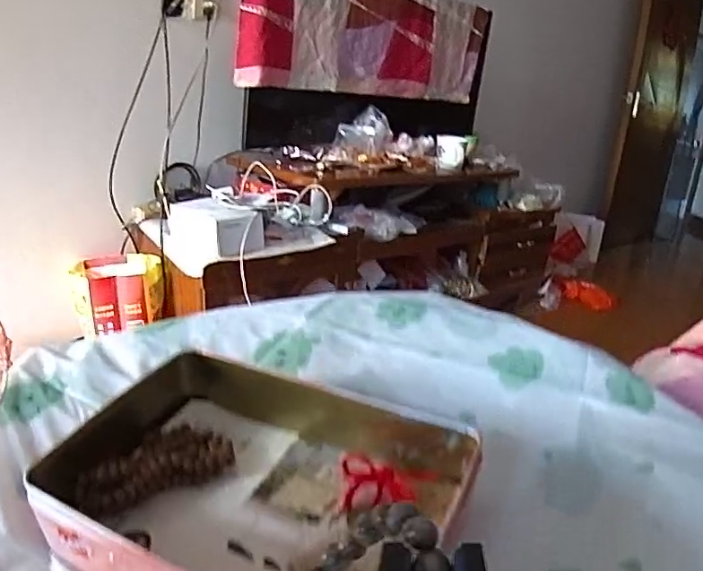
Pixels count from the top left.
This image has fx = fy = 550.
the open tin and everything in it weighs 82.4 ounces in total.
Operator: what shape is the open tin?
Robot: it's rectangular.
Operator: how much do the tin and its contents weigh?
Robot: 82.4 ounces
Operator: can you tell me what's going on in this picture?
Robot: it shows a living room with an open tin of beads on a covered table in front, and a cluttered wooden tv stand with a cloth-draped tv behind it.
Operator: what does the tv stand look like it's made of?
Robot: it looks like it's made of wood.
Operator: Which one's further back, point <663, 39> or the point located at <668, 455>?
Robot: point <663, 39>
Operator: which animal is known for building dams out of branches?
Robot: the beaver
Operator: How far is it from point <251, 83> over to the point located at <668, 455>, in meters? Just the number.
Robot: 1.33
